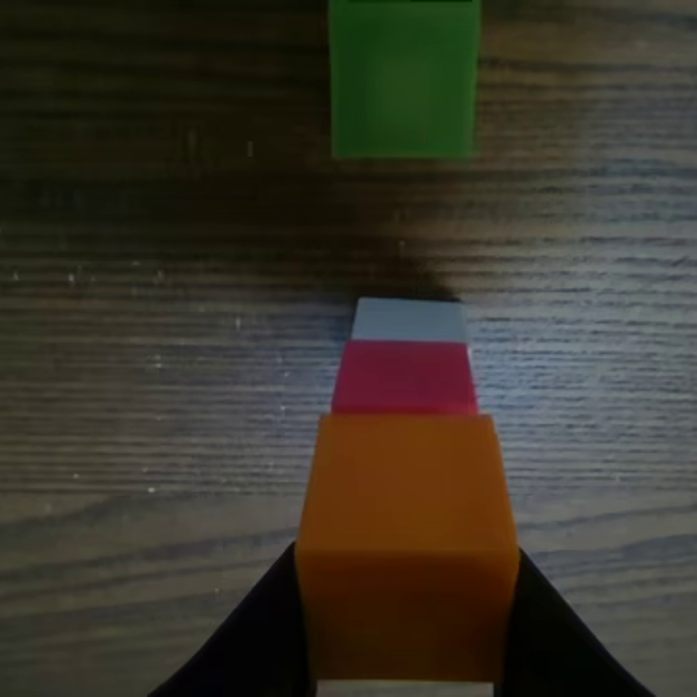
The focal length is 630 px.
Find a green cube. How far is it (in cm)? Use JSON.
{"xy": [403, 78], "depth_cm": 11.1}
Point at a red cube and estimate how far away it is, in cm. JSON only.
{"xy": [407, 378], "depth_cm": 11.1}
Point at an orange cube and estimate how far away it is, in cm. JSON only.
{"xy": [407, 523], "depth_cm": 7.9}
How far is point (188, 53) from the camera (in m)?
0.132
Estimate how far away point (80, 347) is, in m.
0.161
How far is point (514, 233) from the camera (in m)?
0.148
